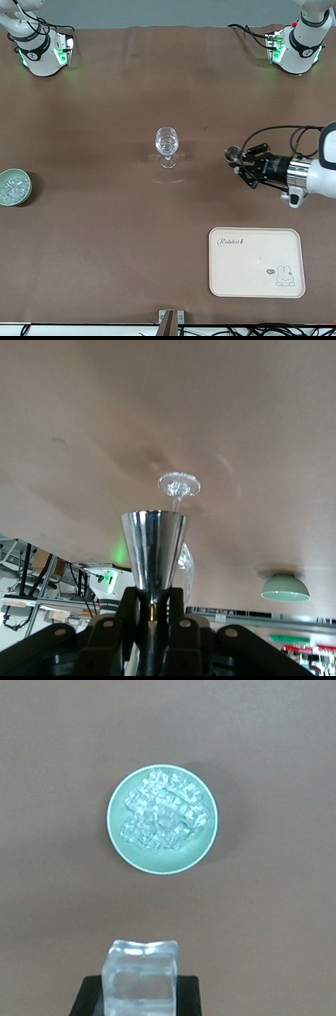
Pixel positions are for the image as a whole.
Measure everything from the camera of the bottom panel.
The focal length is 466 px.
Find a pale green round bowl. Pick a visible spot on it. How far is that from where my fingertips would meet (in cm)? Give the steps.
Where the fingertips would meet: at (140, 1001), depth ~ 16.4 cm
Pale green round bowl: at (161, 821), depth ~ 59.0 cm
Forward = object depth - fingertip depth = 59.0 - 16.4 = 42.6 cm
Right of the fingertips ~ -0.1 cm
Down from the fingertips ~ -7.4 cm
Distance = sqrt(forward**2 + right**2 + down**2) = sqrt(42.6**2 + (-0.1)**2 + (-7.4)**2) = 43.2 cm
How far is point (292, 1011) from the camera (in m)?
0.65
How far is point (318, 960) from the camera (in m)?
0.64
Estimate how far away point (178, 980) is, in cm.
15.2
